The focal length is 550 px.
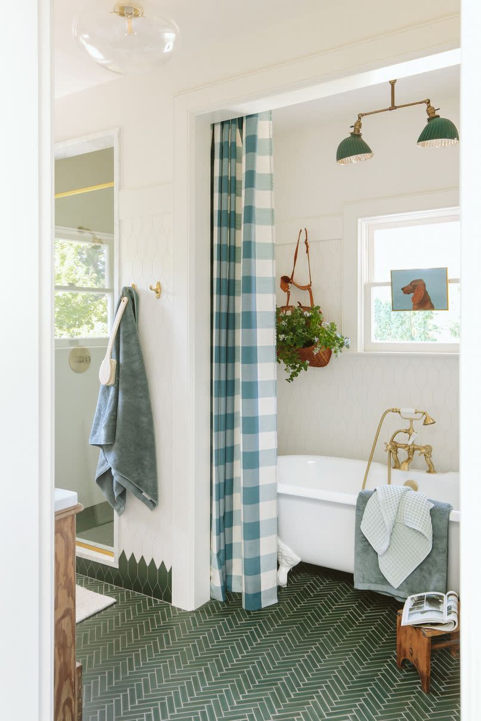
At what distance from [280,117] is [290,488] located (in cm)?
252

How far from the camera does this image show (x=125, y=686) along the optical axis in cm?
220

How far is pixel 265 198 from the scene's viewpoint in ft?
9.32

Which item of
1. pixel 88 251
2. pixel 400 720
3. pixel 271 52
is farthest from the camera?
pixel 88 251

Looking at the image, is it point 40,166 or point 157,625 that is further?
point 157,625

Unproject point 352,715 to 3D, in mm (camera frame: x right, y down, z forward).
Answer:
(415, 1313, 2018)

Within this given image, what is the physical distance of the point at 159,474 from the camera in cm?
293

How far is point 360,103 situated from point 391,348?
5.38ft

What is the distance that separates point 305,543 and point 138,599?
959 millimetres

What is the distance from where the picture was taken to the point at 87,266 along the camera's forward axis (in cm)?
327

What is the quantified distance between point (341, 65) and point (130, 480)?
2.19 m

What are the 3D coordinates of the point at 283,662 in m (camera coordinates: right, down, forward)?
(0.18, 1.31, 2.36)

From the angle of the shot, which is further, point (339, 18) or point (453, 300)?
point (453, 300)

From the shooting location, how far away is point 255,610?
111 inches

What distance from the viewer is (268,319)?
2.88 m

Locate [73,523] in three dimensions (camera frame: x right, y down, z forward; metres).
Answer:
(-0.52, 0.50, 1.68)

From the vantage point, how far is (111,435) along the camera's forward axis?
2898mm

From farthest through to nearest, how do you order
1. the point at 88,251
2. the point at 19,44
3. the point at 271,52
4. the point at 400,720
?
1. the point at 88,251
2. the point at 271,52
3. the point at 400,720
4. the point at 19,44

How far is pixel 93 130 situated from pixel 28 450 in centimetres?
292

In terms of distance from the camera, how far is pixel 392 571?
103 inches

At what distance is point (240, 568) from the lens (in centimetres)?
296

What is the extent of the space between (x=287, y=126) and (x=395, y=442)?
2.39 meters

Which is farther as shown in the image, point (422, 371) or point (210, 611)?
point (422, 371)
